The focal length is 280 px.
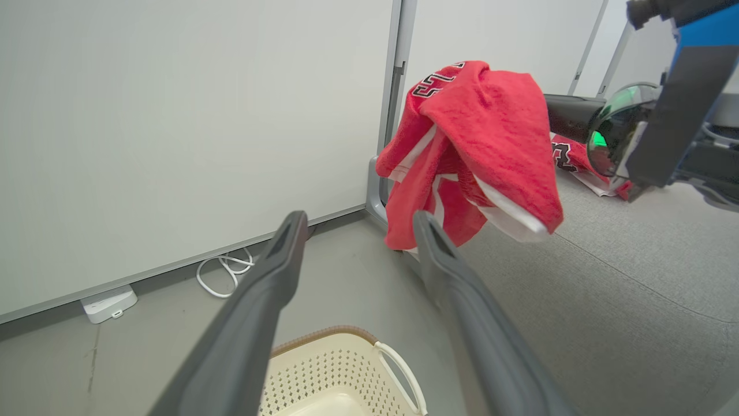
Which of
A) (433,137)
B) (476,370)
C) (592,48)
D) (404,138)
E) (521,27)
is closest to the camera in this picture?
(476,370)

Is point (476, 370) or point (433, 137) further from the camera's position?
point (433, 137)

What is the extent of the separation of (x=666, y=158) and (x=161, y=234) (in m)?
0.753

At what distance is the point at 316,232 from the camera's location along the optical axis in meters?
0.896

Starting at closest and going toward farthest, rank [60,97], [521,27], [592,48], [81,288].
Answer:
[60,97] → [81,288] → [521,27] → [592,48]

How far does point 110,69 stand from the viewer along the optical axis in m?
0.429

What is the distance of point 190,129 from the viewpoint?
0.535 meters

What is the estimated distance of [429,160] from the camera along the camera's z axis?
0.190m

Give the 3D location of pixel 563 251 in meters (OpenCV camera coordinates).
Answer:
(0.273, 0.074, 0.389)

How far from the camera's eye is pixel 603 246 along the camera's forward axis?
36.8cm

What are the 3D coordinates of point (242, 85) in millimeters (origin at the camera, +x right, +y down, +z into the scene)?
(-248, -223, 551)

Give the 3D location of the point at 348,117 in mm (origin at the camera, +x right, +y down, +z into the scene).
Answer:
(-51, -210, 725)

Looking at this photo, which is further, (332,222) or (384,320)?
(332,222)

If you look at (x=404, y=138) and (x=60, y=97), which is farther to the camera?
(x=60, y=97)

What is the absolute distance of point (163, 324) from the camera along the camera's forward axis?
1.939 feet

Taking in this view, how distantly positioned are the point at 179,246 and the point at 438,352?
2.013 feet

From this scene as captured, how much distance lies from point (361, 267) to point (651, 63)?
4.405ft

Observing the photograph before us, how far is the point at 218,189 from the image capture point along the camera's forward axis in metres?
0.621

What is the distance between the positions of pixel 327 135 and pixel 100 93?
432mm

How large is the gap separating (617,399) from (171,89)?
0.819m

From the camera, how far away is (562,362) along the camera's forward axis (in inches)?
15.43

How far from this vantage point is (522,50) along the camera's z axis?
0.976 meters

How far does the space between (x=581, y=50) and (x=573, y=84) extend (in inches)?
5.70
